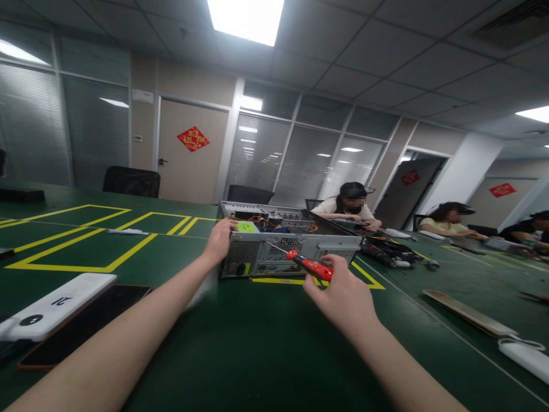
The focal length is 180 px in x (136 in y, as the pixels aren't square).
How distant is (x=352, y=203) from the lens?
4.709ft

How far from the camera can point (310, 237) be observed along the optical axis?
486 mm

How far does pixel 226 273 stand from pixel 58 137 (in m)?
3.371

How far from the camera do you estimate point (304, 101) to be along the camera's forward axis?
2.872 m

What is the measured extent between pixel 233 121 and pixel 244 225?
281.6cm

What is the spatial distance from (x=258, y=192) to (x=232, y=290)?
4.663ft

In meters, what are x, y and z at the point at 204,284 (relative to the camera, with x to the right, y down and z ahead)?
(-0.171, 0.257, 0.423)

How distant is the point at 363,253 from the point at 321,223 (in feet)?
0.796

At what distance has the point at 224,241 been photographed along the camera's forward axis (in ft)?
1.263

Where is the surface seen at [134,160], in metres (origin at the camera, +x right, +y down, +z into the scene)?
(-2.039, -0.881, 2.587)

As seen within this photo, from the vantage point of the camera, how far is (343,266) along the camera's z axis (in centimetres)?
26.1

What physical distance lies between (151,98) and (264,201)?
2.418 meters

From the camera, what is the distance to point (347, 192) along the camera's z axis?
1.402 m

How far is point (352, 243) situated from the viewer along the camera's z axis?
53.9cm

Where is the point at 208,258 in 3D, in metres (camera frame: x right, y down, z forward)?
(-0.135, 0.142, 0.357)

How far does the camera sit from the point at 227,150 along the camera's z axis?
283.2 cm

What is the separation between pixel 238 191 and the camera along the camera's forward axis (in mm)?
1727

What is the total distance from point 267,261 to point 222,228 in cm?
17.4
